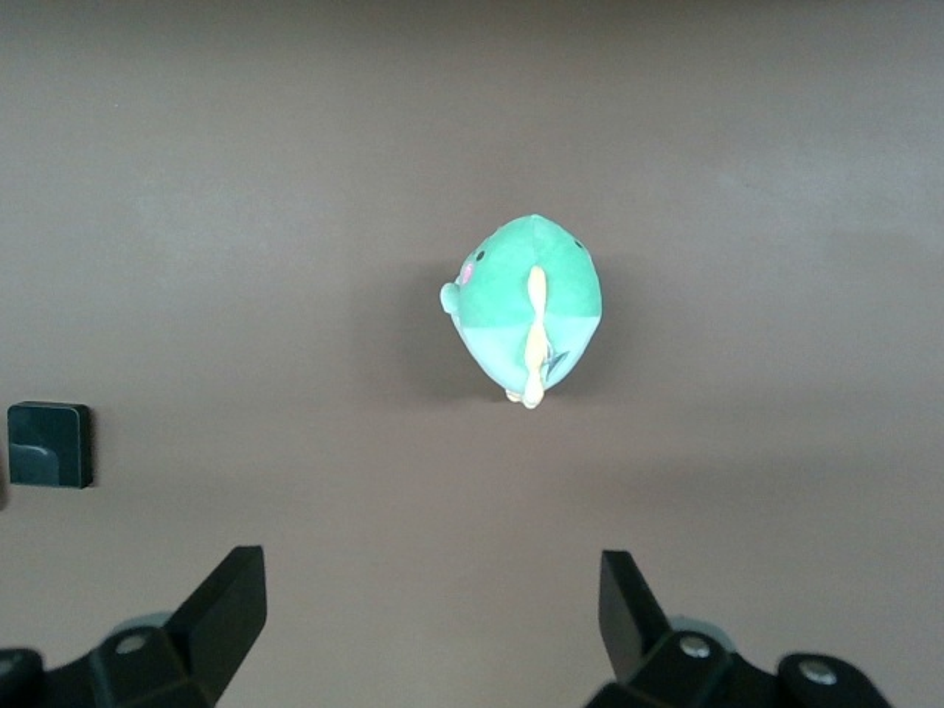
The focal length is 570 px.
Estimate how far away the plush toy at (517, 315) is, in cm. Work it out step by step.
True span ≈ 11.1 cm
Opposite edges: (475, 358), (586, 248)
Span in pixels = sqrt((586 - 475)^2 + (358 - 248)^2) = 156 px
Depth = focal length * true span / span in pixels = 570 * 11.1 / 156 = 40.6 cm
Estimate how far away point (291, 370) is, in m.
0.563
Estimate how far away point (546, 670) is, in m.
0.595
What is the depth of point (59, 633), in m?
0.599
